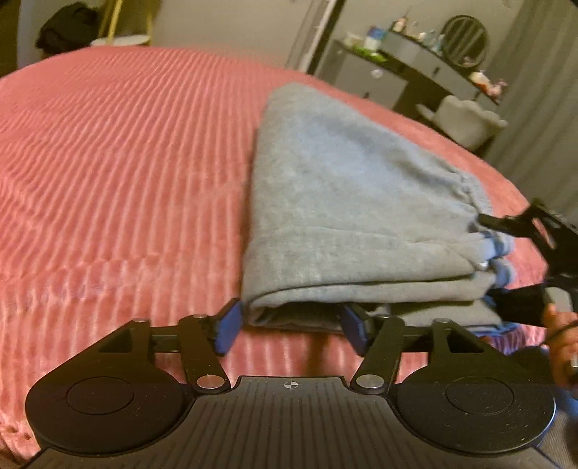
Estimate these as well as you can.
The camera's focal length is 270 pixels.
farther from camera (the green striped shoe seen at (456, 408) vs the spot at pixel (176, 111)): not visible
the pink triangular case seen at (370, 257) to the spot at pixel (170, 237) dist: not in this picture
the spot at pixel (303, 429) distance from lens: 0.047 metres
